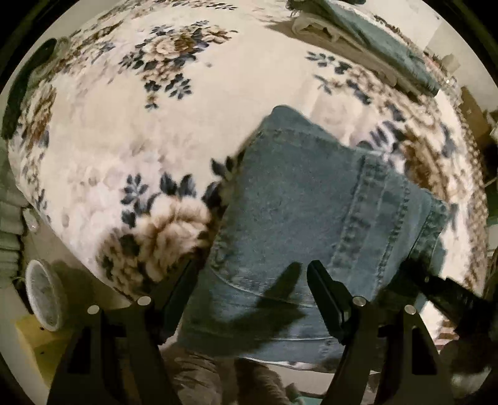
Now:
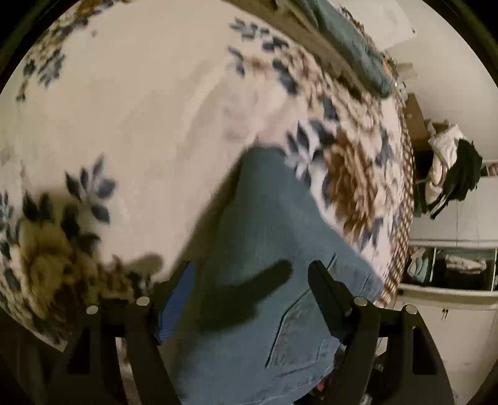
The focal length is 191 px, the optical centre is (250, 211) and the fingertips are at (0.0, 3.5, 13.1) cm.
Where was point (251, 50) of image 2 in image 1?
[329, 74]
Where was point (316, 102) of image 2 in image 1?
[384, 107]
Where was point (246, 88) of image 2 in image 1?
[335, 102]
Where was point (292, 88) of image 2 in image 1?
[365, 99]
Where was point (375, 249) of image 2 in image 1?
[454, 233]
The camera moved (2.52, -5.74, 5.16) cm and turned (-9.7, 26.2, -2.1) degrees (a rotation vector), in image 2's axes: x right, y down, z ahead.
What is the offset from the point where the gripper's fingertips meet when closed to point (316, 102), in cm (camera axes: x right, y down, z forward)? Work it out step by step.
In image 1: (384, 107)
Lens distortion: too large to triangulate
Depth by eye ≈ 19.8 cm
Right of the camera ≈ 8.1 cm
Down from the camera ≈ -13.5 cm
From the fingertips = (right, down, depth) − fingertips = (8.1, -13.5, 19.8) − (0.0, 3.5, 13.1) = (8.1, -17.0, 6.7) cm
Between the fingers? no
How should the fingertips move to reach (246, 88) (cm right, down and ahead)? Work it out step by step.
In image 1: (335, 102)
Lens distortion: too large to triangulate
Depth by eye ≈ 14.9 cm
Right of the camera ≈ -0.4 cm
Down from the camera ≈ -11.3 cm
From the fingertips = (right, down, depth) − fingertips = (-0.4, -11.3, 14.9) − (0.0, 3.5, 13.1) = (-0.4, -14.8, 1.8) cm
Between the fingers? no
